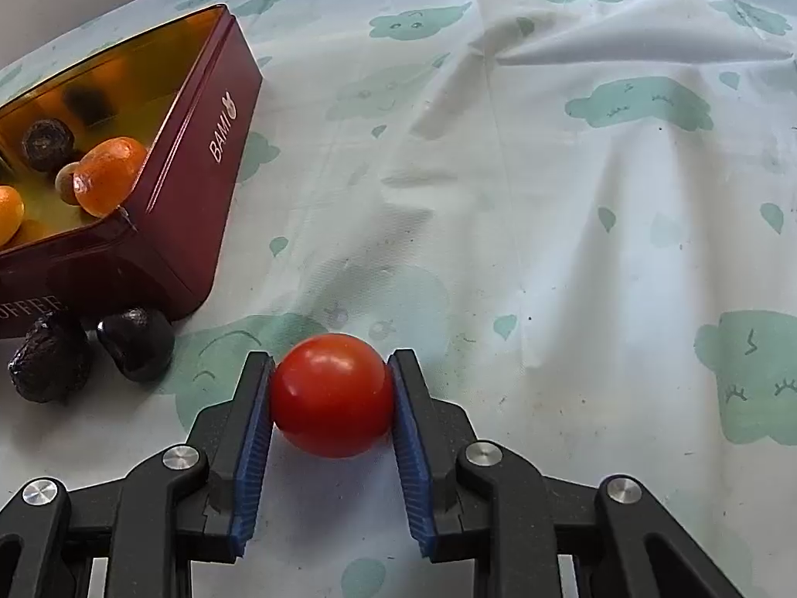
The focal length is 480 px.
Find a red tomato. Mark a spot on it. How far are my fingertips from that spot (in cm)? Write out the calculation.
Where the fingertips would meet: at (336, 377), depth ≈ 12.9 cm
Red tomato: at (332, 391), depth ≈ 10.2 cm
Forward = object depth - fingertip depth = 10.2 - 12.9 = -2.7 cm
Right of the fingertips ≈ -0.1 cm
Down from the fingertips ≈ -0.5 cm
Total distance = sqrt(forward^2 + right^2 + down^2) = sqrt((-2.7)^2 + (-0.1)^2 + (-0.5)^2) = 2.7 cm
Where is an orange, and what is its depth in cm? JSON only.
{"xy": [103, 178], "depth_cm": 20.1}
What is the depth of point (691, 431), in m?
0.09
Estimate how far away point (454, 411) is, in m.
0.10
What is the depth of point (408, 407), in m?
0.10
